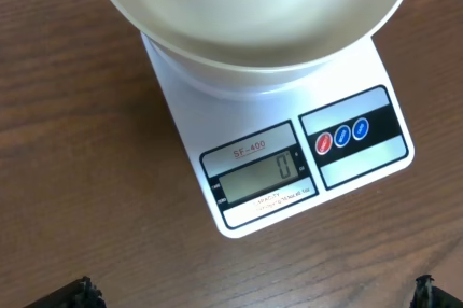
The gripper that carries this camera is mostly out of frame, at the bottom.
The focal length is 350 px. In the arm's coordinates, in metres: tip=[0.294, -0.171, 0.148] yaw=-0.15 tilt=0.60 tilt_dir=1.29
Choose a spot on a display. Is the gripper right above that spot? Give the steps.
Display: at (271, 171)
Going straight down, the gripper lands at: (238, 258)
Gap right in the image ~ 0.021 m
Gap up in the image ~ 0.060 m
Image right, in the arm's axes = (cos(yaw), sin(yaw)) = (cos(-0.15), sin(-0.15)) = (0.989, -0.149)
Image up, in the arm's axes = (-sin(yaw), cos(yaw)) = (0.149, 0.989)
Move = gap right * image right + gap up * image up = 0.021 * (0.989, -0.149) + 0.060 * (0.149, 0.989) = (0.030, 0.056) m
Goal = tip + move = (0.294, -0.171) + (0.030, 0.056) = (0.324, -0.115) m
Distance to move = sqrt(0.030**2 + 0.056**2) = 0.064 m
Lined up (within 0.02 m)? 0.064 >= 0.02, so no
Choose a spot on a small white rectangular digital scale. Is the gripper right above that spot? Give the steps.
Small white rectangular digital scale: at (291, 147)
Going straight down, the gripper lands at: (238, 258)
Gap right in the image ~ 0.035 m
Gap up in the image ~ 0.077 m
Image right, in the arm's axes = (cos(yaw), sin(yaw)) = (cos(-0.15), sin(-0.15)) = (0.989, -0.149)
Image up, in the arm's axes = (-sin(yaw), cos(yaw)) = (0.149, 0.989)
Move = gap right * image right + gap up * image up = 0.035 * (0.989, -0.149) + 0.077 * (0.149, 0.989) = (0.046, 0.071) m
Goal = tip + move = (0.294, -0.171) + (0.046, 0.071) = (0.340, -0.100) m
Distance to move = sqrt(0.046**2 + 0.071**2) = 0.085 m
Lined up (within 0.02 m)? 0.085 >= 0.02, so no
